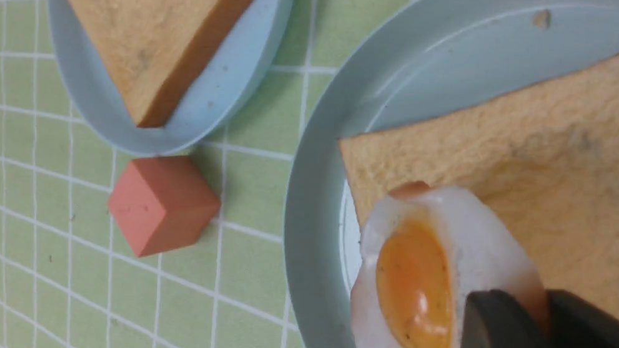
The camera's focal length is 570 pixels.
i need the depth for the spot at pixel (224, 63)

10.6 in

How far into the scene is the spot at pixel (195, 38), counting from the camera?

9.9 in

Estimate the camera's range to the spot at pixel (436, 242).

4.9 in

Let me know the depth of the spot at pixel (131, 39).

10.8 in

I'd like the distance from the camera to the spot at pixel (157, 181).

10.6 in

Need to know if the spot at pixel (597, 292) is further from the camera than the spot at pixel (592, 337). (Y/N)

Y

